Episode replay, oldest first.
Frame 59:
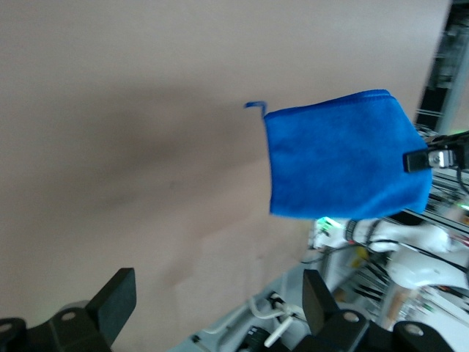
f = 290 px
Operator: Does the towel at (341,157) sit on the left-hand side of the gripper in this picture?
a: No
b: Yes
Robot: a
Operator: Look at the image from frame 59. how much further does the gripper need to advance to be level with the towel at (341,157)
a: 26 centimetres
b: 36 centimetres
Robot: a
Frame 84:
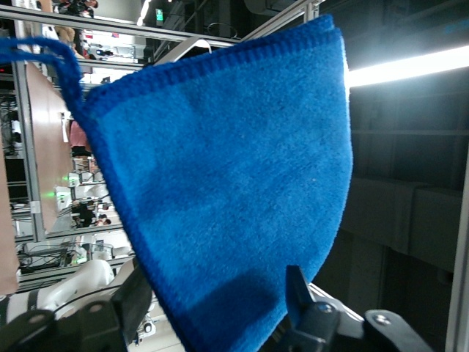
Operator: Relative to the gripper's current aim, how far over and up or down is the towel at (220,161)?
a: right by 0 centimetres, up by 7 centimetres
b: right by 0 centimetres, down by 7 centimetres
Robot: a
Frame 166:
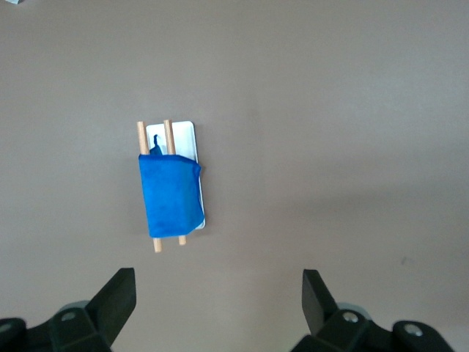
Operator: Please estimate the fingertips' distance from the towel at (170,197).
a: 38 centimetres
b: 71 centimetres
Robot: a
